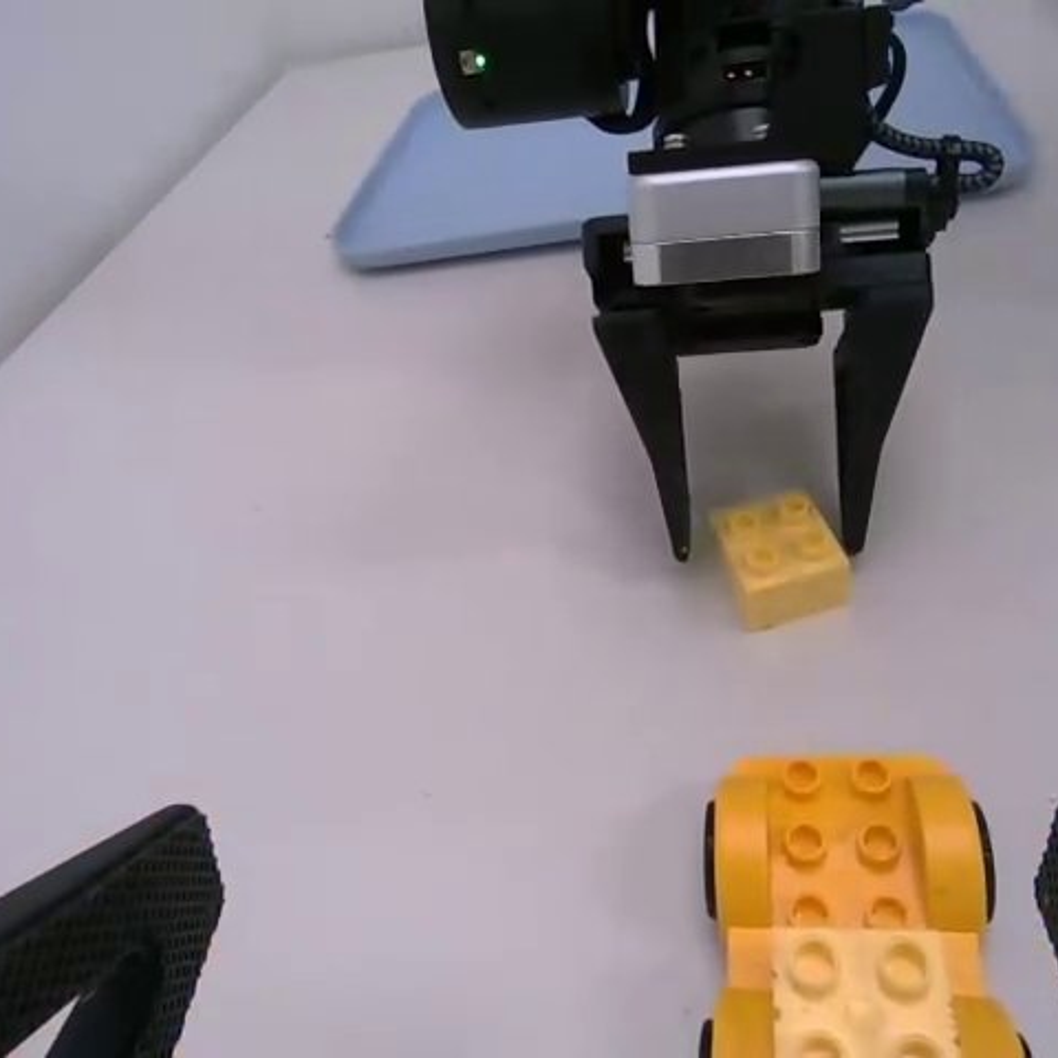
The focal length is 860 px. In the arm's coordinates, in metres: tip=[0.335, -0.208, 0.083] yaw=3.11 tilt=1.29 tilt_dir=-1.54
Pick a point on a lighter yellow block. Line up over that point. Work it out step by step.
Lighter yellow block: pixel (862, 995)
Spot straight below the gripper: below the image
Error right in the image ≈ 0.025 m
Error up in the image ≈ 0.011 m
Image right, in the arm's axes = (cos(yaw), sin(yaw)) = (cos(3.11), sin(3.11)) = (-1.000, 0.032)
Image up, in the arm's axes = (-sin(yaw), cos(yaw)) = (-0.032, -1.000)
Move = error right * image right + error up * image up = 0.025 * (-1.000, 0.032) + 0.011 * (-0.032, -1.000) = (-0.025, -0.010) m
Goal = tip + move = (0.335, -0.208) + (-0.025, -0.010) = (0.310, -0.218) m
Length of the move = sqrt((-0.025)^2 + (-0.010)^2) = 0.027 m
Lined up before the move (within 0.02 m)? 0.027 >= 0.02, so no
